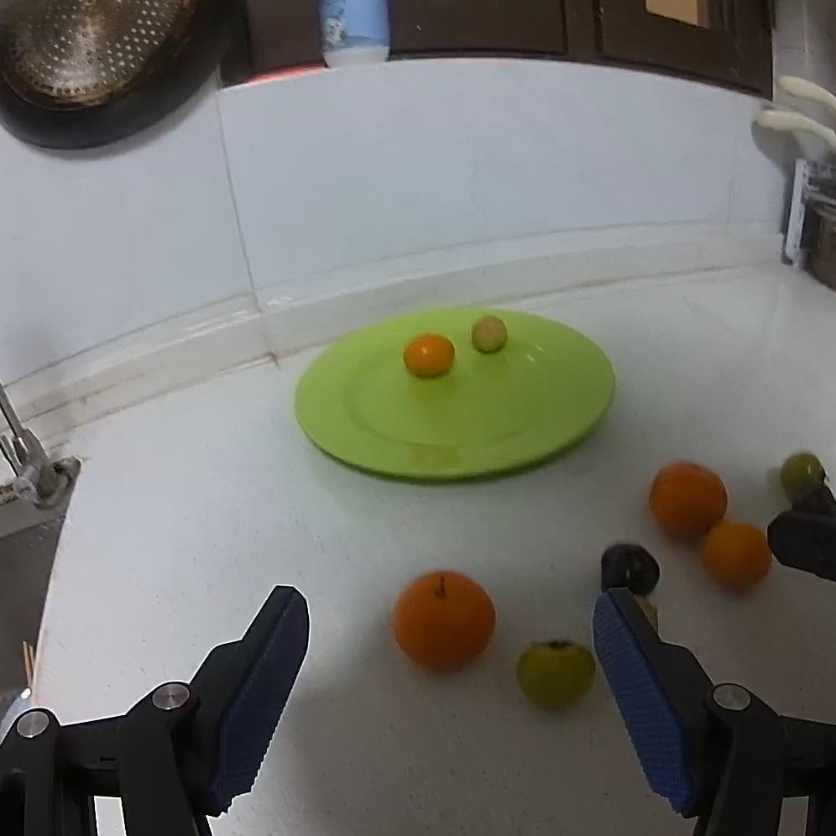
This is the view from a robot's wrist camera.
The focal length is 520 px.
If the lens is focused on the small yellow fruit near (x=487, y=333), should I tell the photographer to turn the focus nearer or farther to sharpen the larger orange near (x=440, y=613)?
Nearer.
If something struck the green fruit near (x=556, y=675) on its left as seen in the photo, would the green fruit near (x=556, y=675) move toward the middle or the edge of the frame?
The edge.
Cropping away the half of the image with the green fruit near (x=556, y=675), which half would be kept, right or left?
Left.
